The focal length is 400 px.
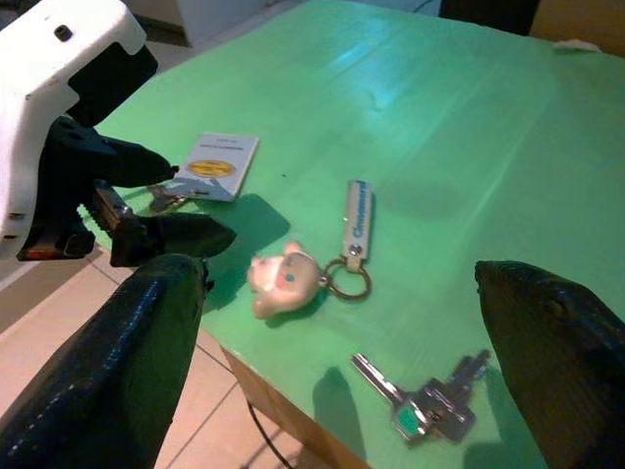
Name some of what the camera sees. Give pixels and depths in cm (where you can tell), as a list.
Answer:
- charm keyring (293, 275)
- loose keys (422, 406): 17.2 cm

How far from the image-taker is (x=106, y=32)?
133 millimetres

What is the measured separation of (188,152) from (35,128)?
183 millimetres

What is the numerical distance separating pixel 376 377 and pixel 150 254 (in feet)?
0.42

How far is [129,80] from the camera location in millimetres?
152

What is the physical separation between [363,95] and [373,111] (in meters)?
0.03

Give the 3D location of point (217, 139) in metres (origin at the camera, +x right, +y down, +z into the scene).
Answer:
(-0.078, -0.078, 0.324)

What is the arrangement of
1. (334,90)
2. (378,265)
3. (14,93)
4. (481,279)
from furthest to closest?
(334,90) → (378,265) → (14,93) → (481,279)

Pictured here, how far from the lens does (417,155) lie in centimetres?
29.5

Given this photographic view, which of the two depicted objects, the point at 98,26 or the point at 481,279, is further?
the point at 98,26

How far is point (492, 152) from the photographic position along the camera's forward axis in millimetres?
292

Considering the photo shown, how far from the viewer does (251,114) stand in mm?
349

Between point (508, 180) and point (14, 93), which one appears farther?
point (508, 180)

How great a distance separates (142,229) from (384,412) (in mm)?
142

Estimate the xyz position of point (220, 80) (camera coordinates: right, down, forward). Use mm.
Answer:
(-93, -156, 397)

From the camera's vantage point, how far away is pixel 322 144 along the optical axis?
0.31 metres

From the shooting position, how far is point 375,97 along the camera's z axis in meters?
0.35

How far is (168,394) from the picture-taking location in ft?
0.25
